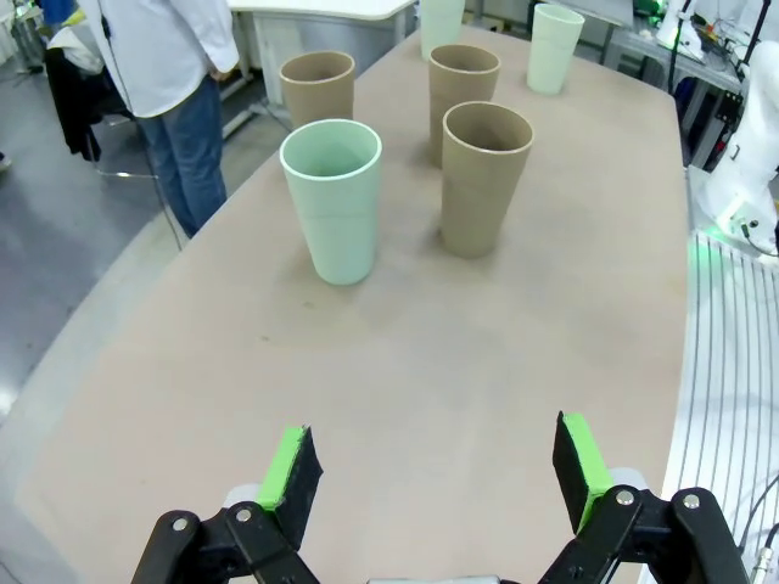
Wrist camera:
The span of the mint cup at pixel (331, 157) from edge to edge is 7.5 cm.
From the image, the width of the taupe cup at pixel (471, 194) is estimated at 7.3 cm.
